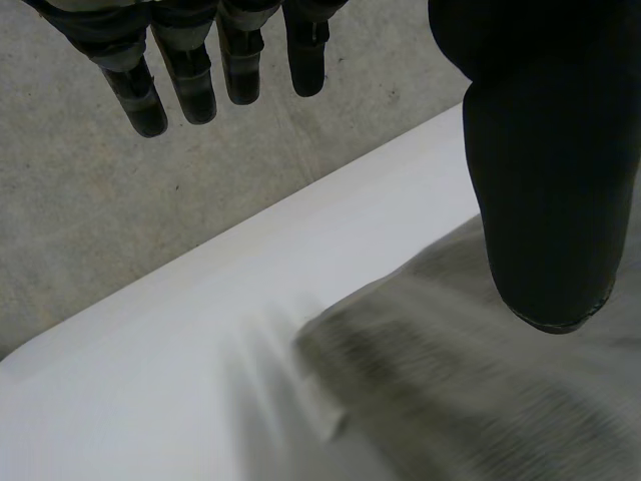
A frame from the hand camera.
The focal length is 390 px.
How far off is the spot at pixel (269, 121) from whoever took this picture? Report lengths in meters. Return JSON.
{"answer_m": 0.658}
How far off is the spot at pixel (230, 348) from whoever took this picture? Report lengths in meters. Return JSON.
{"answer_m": 0.334}
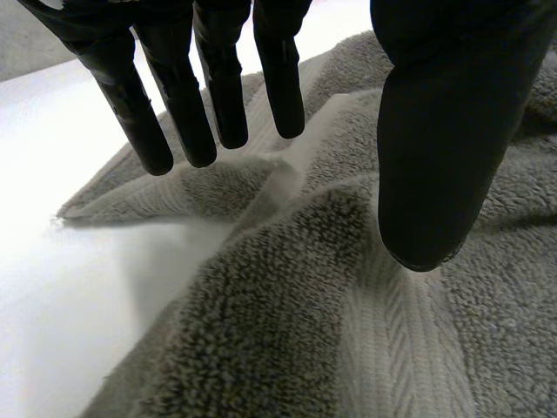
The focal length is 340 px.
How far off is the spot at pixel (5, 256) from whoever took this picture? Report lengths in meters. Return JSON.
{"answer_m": 0.214}
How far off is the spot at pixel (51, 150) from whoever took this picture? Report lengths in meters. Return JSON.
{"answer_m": 0.319}
